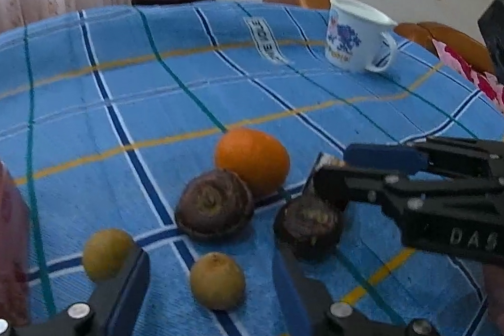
what depth is the white mug at pixel (359, 29) at
Measure in m. -> 0.310
Give the 3D distance separating the white mug at pixel (359, 29) and the small yellow fruit at pixel (218, 282). Measure in m. -> 0.370
How far is the dark purple fruit at pixel (215, 205) from where the picture was taken, in m? -> 0.145
Quick check: the small yellow fruit at pixel (218, 282) wider than 0.04 m? -> no
How wide should I open the fingers to get around the dark purple fruit at pixel (215, 205), in m? -> 0.042
